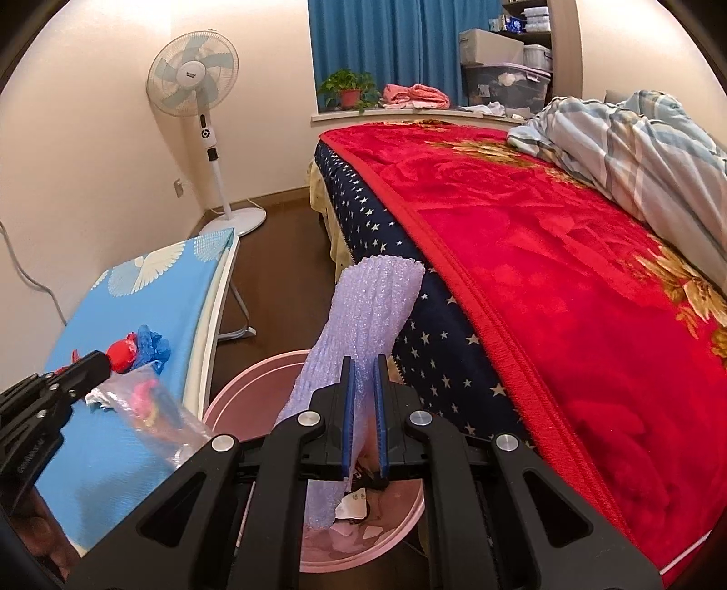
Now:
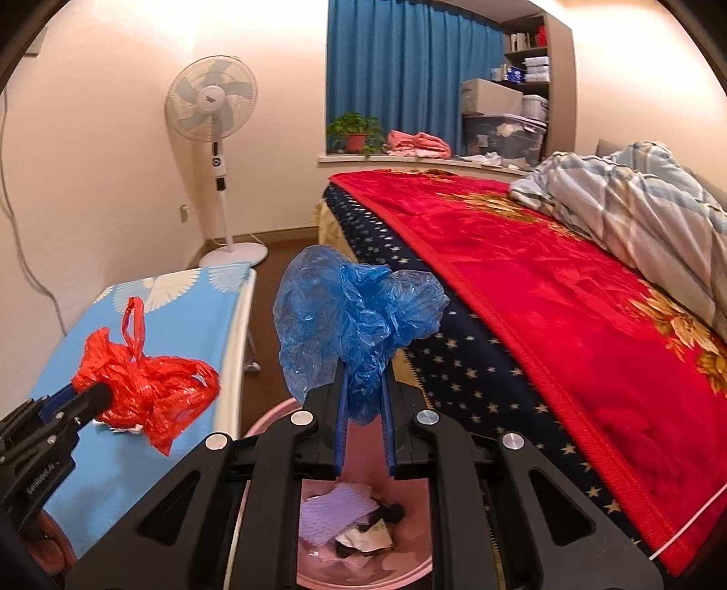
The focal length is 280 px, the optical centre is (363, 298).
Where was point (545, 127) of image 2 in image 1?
[549, 77]
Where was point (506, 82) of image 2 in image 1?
[505, 32]
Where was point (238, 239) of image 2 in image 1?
[236, 206]
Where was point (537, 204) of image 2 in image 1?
[536, 151]
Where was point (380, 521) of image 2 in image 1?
[362, 490]
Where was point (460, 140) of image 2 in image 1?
[460, 91]
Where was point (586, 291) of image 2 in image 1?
[580, 242]
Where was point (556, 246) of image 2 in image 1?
[550, 192]
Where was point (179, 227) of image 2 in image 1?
[175, 202]
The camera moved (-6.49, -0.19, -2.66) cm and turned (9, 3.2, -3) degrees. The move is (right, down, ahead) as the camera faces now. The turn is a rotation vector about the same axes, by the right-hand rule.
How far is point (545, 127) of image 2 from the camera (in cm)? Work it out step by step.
In image 1: (549, 77)
Lens distortion: too large to triangulate
Estimated depth ~ 164.2 cm
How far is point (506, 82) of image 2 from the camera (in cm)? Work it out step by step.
In image 1: (505, 32)
Lens distortion: too large to triangulate
Estimated depth ~ 175.3 cm
